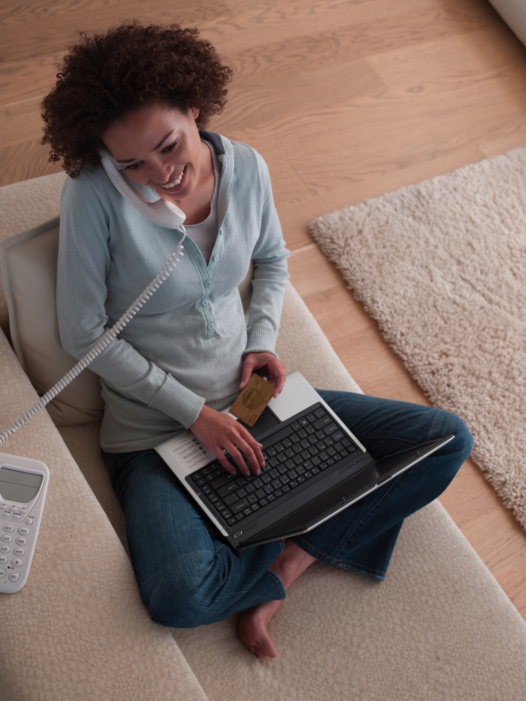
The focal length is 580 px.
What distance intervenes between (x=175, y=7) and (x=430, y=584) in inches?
92.5

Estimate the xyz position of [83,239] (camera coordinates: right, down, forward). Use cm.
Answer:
(-32, -20, 105)

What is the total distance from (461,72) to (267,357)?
1983 millimetres

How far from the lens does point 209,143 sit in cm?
122

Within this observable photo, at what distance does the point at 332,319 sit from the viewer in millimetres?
2008

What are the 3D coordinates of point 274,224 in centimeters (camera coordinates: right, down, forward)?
(3, -30, 137)

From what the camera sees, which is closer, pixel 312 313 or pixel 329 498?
pixel 329 498

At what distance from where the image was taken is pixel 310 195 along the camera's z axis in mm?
2188

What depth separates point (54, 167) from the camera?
2.02 meters

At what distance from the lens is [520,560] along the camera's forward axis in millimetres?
1680

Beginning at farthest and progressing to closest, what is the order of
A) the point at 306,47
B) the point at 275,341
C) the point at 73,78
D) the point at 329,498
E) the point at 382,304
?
the point at 306,47, the point at 382,304, the point at 275,341, the point at 329,498, the point at 73,78

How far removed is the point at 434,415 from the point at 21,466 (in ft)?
2.80

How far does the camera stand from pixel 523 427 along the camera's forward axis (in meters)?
1.82

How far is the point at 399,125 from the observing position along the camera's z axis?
7.91ft

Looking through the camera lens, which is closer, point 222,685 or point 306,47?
point 222,685

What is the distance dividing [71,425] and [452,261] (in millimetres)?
1455

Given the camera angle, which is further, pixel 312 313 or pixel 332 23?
pixel 332 23

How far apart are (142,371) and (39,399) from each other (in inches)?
8.0

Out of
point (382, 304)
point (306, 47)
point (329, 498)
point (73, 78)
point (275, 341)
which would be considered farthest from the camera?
point (306, 47)

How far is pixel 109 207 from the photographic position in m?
1.06

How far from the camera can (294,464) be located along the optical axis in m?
1.24

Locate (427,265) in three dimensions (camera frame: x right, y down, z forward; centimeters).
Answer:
(59, -31, 209)

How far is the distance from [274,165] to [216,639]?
166 cm
